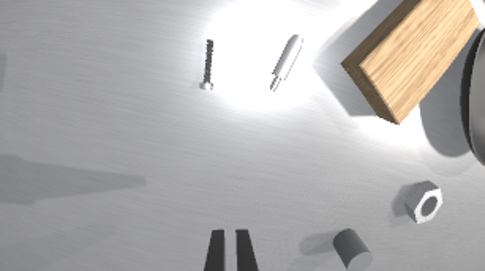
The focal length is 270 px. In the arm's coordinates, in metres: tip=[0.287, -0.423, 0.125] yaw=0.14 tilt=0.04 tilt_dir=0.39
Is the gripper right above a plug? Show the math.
Plug: at (286, 60)
Spot straight below the gripper: (225, 178)
Gap right in the picture ~ 0.046 m
Gap up in the picture ~ 0.094 m
Picture right, in the arm's axes = (cos(yaw), sin(yaw)) = (cos(0.14), sin(0.14)) = (0.990, 0.140)
Picture up, in the arm's axes = (-sin(yaw), cos(yaw)) = (-0.140, 0.990)
Move = gap right * picture right + gap up * picture up = 0.046 * (0.990, 0.140) + 0.094 * (-0.140, 0.990) = (0.032, 0.100) m
Goal = tip + move = (0.287, -0.423) + (0.032, 0.100) = (0.319, -0.323) m
Distance to move = sqrt(0.032**2 + 0.100**2) = 0.105 m
Lined up (within 0.02 m)? 0.105 >= 0.02, so no
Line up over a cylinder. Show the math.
Cylinder: at (353, 251)
Spot straight below the gripper: (225, 178)
Gap right in the picture ~ 0.112 m
Gap up in the picture ~ -0.066 m
Picture right, in the arm's axes = (cos(yaw), sin(yaw)) = (cos(0.14), sin(0.14)) = (0.990, 0.140)
Picture up, in the arm's axes = (-sin(yaw), cos(yaw)) = (-0.140, 0.990)
Move = gap right * picture right + gap up * picture up = 0.112 * (0.990, 0.140) + (-0.066) * (-0.140, 0.990) = (0.120, -0.050) m
Goal = tip + move = (0.287, -0.423) + (0.120, -0.050) = (0.407, -0.473) m
Distance to move = sqrt(0.120**2 + (-0.050)**2) = 0.130 m
Lined up before moving (within 0.02 m)? 0.130 >= 0.02, so no
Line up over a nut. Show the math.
Nut: at (417, 197)
Spot straight below the gripper: (225, 178)
Gap right in the picture ~ 0.192 m
Gap up in the picture ~ -0.030 m
Picture right, in the arm's axes = (cos(yaw), sin(yaw)) = (cos(0.14), sin(0.14)) = (0.990, 0.140)
Picture up, in the arm's axes = (-sin(yaw), cos(yaw)) = (-0.140, 0.990)
Move = gap right * picture right + gap up * picture up = 0.192 * (0.990, 0.140) + (-0.030) * (-0.140, 0.990) = (0.194, -0.003) m
Goal = tip + move = (0.287, -0.423) + (0.194, -0.003) = (0.481, -0.426) m
Distance to move = sqrt(0.194**2 + (-0.003)**2) = 0.194 m
Lined up before moving (within 0.02 m)? 0.194 >= 0.02, so no
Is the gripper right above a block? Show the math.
Block: at (413, 46)
Spot straight below the gripper: (225, 178)
Gap right in the picture ~ 0.142 m
Gap up in the picture ~ 0.111 m
Picture right, in the arm's axes = (cos(yaw), sin(yaw)) = (cos(0.14), sin(0.14)) = (0.990, 0.140)
Picture up, in the arm's axes = (-sin(yaw), cos(yaw)) = (-0.140, 0.990)
Move = gap right * picture right + gap up * picture up = 0.142 * (0.990, 0.140) + 0.111 * (-0.140, 0.990) = (0.125, 0.130) m
Goal = tip + move = (0.287, -0.423) + (0.125, 0.130) = (0.412, -0.293) m
Distance to move = sqrt(0.125**2 + 0.130**2) = 0.180 m
Lined up (within 0.02 m)? 0.180 >= 0.02, so no
